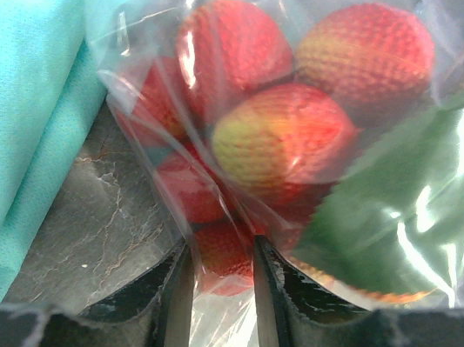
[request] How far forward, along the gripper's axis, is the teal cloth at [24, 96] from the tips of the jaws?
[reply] Around 1.2 cm forward.
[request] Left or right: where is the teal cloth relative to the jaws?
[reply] Left, I think.
